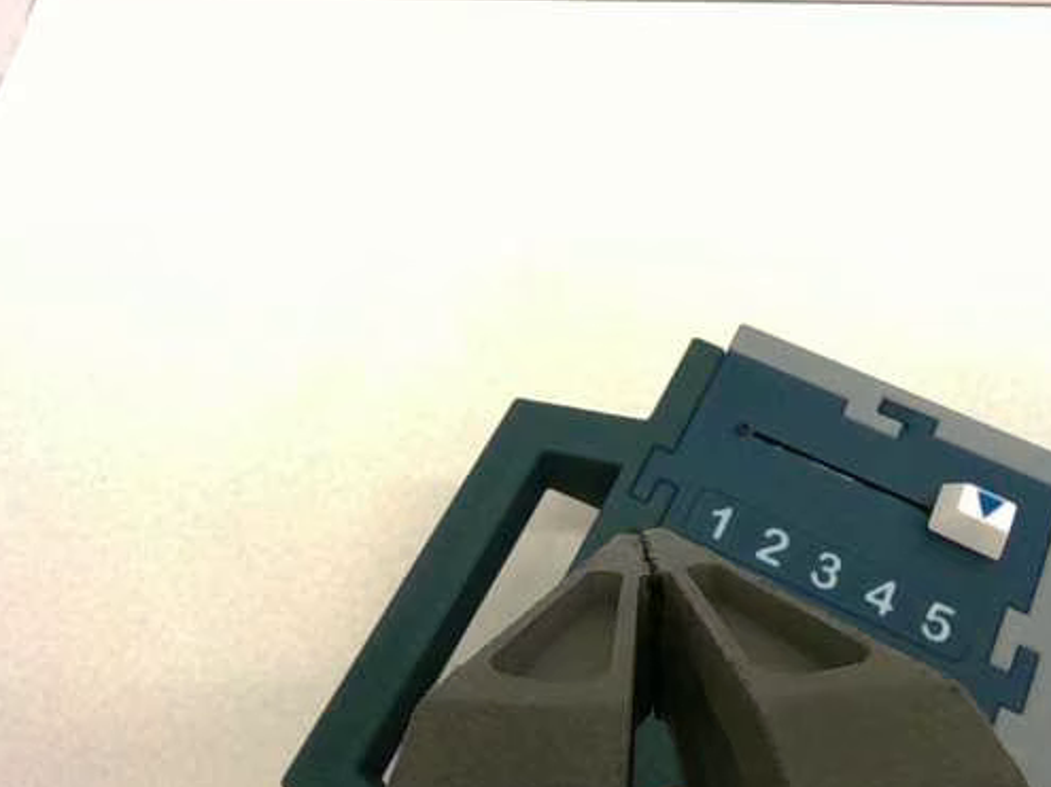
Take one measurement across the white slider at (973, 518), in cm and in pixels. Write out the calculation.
Real size ≈ 1.8 cm
Edge pixels: (937, 501), (1008, 534)
Size in the image = √((1008 − 937)² + (534 − 501)²) = 78 px
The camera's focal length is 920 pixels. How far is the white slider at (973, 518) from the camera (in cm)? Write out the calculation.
Distance from the camera = focal length × real size / size in the image = 920 × 1.8 / 78 = 21.2 cm
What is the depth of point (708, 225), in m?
0.400
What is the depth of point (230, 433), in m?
0.361
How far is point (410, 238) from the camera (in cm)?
40.3
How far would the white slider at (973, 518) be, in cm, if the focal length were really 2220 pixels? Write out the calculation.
Distance from the camera = focal length × real size / size in the image = 2220 × 1.8 / 78 = 51.2 cm
